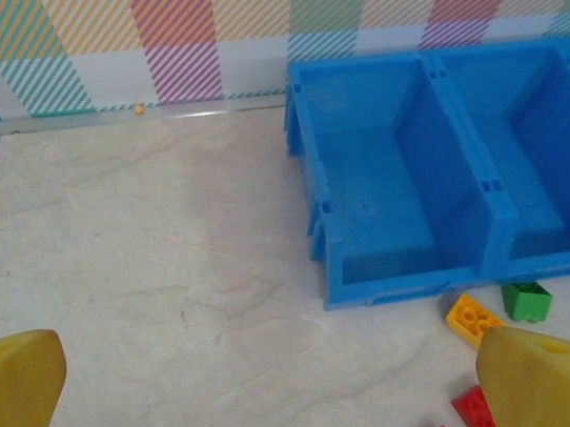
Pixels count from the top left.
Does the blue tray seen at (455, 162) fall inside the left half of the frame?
no
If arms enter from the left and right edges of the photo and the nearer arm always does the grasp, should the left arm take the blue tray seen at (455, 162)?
no
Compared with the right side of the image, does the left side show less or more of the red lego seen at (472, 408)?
less
